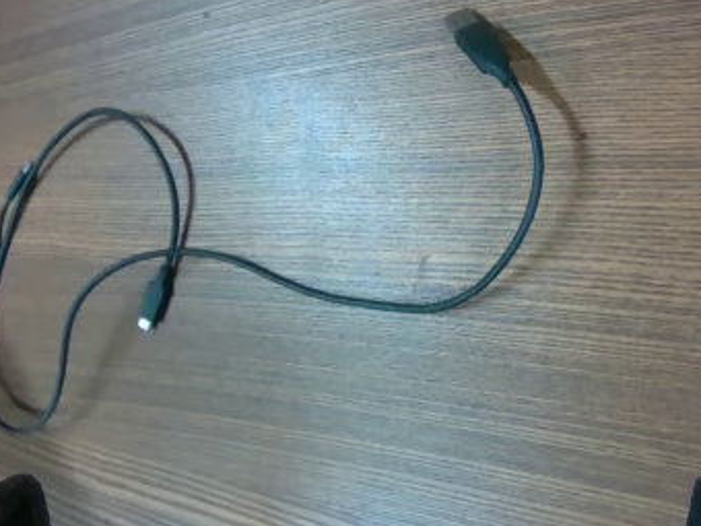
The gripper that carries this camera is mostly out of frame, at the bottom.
measured fingertip distance to the plug seen at <475, 31>: 10 inches
